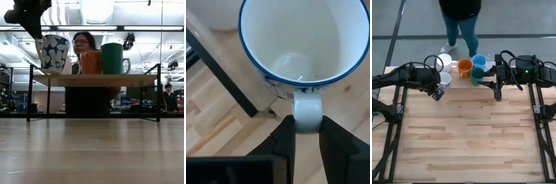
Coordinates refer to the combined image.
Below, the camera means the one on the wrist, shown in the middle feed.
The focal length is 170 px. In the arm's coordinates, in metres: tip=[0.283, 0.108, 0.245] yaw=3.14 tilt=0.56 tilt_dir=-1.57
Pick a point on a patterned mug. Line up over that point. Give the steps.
Patterned mug: pixel (302, 41)
Spot straight below the gripper: (306, 122)
Error right in the image ≈ 0.000 m
Error up in the image ≈ 0.073 m
Image right, in the arm's axes = (cos(yaw), sin(yaw)) = (cos(3.14), sin(3.14)) = (-1.000, 0.002)
Image up, in the arm's axes = (-sin(yaw), cos(yaw)) = (-0.002, -1.000)
Move = error right × image right + error up × image up = 0.000 × (-1.000, 0.002) + 0.073 × (-0.002, -1.000) = (0.000, -0.073) m
New position = tip + move = (0.283, 0.108) + (0.000, -0.073) = (0.283, 0.035) m
Length of the move = √(0.000² + (-0.073)²) = 0.073 m
Already lined up (within 0.02 m)? 0.073 ≥ 0.02, so no
